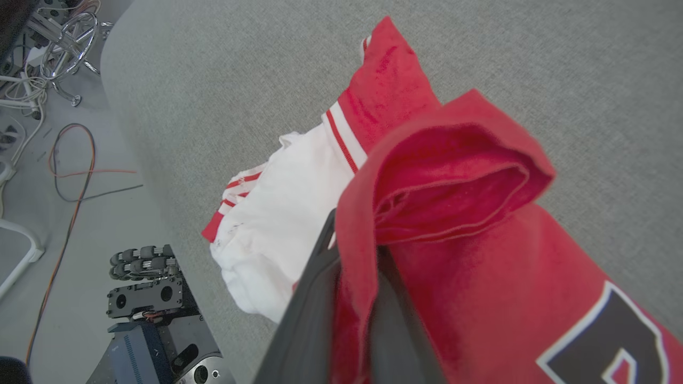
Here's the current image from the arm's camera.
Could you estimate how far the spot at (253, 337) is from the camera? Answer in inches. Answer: Approximately 6.9 in.
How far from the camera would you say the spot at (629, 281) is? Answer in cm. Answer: Approximately 11.3 cm.
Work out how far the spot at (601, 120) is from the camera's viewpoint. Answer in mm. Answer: Approximately 131 mm.
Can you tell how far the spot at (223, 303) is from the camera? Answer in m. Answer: Approximately 0.187 m.
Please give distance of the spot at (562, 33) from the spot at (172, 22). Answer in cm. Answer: Approximately 34.0 cm.
